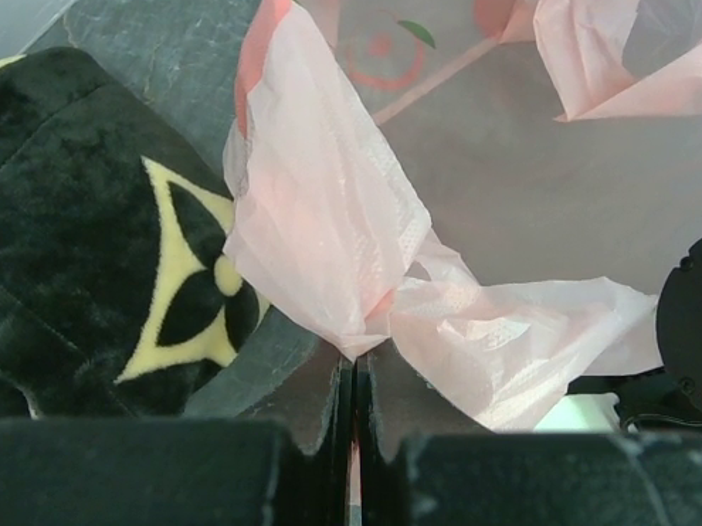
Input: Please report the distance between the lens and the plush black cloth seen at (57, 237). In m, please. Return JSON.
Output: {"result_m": 0.332}
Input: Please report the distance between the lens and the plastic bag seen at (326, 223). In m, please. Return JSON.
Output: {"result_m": 0.122}
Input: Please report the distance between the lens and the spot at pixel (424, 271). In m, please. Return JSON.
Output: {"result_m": 0.143}
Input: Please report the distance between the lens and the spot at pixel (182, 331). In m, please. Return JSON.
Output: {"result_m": 0.330}
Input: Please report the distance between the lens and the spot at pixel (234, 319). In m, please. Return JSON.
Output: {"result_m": 0.350}
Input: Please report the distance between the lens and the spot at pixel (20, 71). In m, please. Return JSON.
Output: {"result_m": 0.356}
